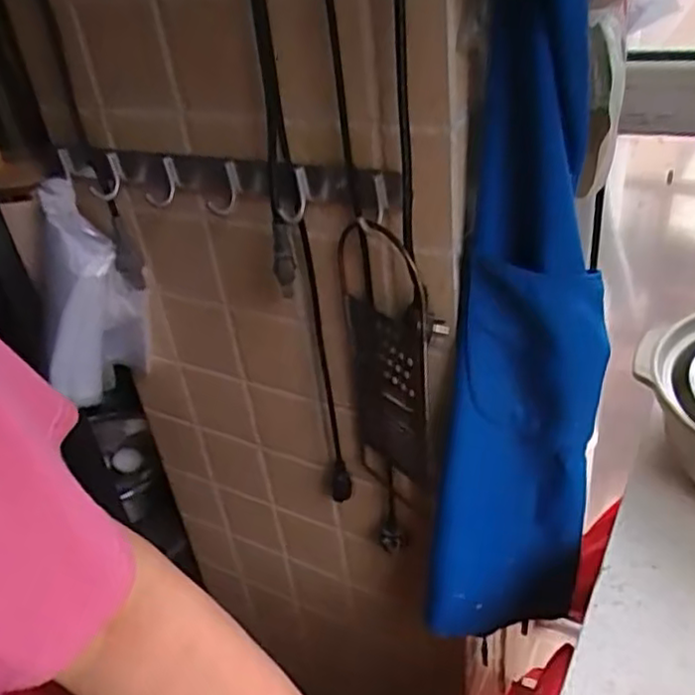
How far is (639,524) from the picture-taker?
650 mm

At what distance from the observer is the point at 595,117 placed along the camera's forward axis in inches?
19.67

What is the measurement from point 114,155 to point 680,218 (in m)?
1.534

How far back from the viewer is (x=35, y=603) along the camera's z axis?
0.878 ft

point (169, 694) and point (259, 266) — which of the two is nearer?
point (169, 694)

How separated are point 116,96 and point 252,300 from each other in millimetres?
229

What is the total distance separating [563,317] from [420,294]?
0.114 meters

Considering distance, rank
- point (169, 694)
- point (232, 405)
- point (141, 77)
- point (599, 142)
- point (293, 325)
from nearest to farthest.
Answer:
point (169, 694)
point (599, 142)
point (141, 77)
point (293, 325)
point (232, 405)

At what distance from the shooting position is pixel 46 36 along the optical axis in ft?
2.115

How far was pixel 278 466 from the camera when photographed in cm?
85.4

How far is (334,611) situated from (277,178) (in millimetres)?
684

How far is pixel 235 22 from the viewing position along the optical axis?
0.512 metres

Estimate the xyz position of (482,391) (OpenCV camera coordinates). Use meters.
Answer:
(0.120, 0.039, 0.621)

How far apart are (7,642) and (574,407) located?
0.460 meters

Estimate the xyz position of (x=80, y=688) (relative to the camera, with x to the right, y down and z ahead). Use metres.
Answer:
(-0.133, 0.170, 0.347)

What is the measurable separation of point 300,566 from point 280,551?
0.035 m

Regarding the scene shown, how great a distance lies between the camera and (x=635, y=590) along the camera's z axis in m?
0.597

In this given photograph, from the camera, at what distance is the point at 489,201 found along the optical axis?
65.8cm

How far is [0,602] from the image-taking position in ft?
0.843

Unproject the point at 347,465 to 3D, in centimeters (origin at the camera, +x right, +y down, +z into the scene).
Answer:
(-0.1, 13.1, 77.3)

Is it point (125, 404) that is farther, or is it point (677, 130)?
point (125, 404)

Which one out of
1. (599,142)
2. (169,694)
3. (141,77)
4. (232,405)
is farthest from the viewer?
(232,405)

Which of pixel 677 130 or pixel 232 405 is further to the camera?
pixel 232 405
